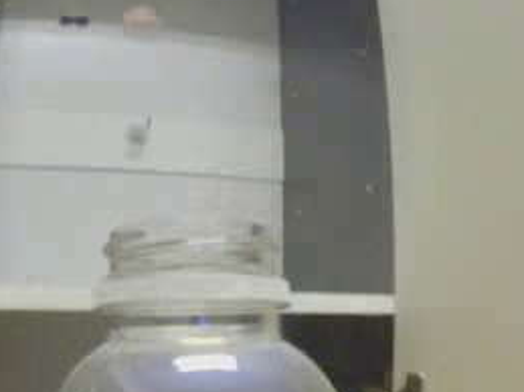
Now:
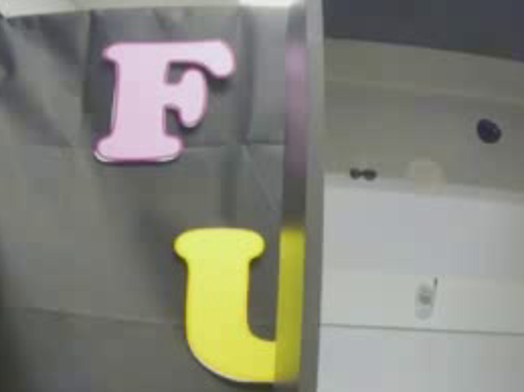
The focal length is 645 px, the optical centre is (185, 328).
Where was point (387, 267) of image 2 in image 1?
[94, 108]
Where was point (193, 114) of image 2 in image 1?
out of view
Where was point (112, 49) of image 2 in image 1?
out of view
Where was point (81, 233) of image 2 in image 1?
out of view
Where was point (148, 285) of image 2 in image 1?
out of view
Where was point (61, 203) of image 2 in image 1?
out of view
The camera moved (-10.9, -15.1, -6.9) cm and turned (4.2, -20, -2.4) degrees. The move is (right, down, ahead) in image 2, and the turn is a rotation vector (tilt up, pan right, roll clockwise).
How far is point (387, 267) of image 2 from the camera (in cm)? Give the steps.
Same point in image 1: (94, 108)
Lens distortion: too large to triangulate
Depth by eye ≈ 82.2 cm
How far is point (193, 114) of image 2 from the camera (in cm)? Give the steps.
Same point in image 1: out of view, so can't triangulate
Depth by eye ≈ 131.7 cm
